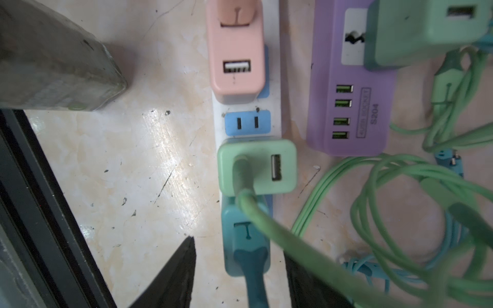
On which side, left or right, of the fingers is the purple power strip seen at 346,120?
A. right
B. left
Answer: A
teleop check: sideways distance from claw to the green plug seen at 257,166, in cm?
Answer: Right by 1.0cm.
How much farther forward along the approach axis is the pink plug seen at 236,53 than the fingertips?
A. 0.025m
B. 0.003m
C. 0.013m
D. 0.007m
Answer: A
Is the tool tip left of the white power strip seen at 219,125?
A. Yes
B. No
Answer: B
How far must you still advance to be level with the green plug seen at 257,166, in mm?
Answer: 10mm.
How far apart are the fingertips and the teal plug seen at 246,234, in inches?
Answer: 0.8in.
